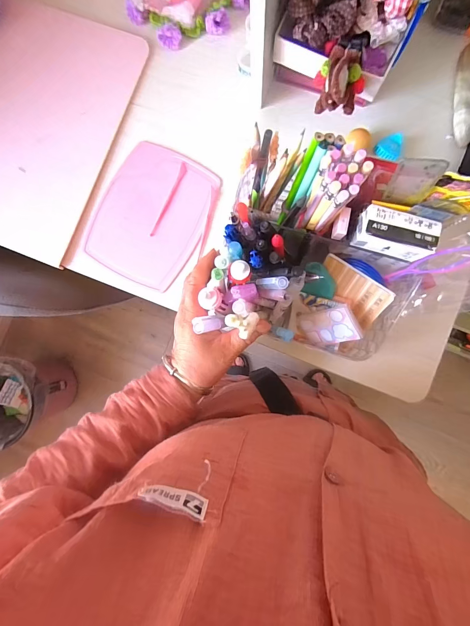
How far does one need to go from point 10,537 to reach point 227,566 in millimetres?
116

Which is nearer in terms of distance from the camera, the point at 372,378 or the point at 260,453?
the point at 260,453

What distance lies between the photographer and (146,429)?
28.3 cm

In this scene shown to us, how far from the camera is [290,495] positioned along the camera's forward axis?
0.205 meters

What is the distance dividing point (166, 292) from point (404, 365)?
1.037ft

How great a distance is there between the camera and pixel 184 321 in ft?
0.984

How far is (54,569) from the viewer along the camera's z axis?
14.5 cm

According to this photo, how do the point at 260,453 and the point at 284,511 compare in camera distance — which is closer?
the point at 284,511

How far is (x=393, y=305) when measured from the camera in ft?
1.016

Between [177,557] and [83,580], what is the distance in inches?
1.70

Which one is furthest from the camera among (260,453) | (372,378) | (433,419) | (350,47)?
(433,419)

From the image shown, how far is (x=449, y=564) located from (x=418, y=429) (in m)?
1.123

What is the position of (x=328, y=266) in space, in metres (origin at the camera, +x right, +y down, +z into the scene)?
(0.098, -0.049, 0.330)

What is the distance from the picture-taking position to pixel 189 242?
1.339ft

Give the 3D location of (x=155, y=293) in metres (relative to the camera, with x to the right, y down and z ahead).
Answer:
(-0.103, -0.025, 0.408)

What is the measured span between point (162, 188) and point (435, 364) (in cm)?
41.2

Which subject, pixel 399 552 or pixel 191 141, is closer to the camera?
pixel 399 552

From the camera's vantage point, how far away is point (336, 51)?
1.009 feet

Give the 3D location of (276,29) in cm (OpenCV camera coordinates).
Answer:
(4.4, -29.9, 33.2)

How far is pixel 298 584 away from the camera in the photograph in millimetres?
152

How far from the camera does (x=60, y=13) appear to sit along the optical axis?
442 millimetres

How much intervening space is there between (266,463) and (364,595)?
0.087 metres

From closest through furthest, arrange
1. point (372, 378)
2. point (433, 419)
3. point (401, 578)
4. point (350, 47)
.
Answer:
1. point (401, 578)
2. point (350, 47)
3. point (372, 378)
4. point (433, 419)
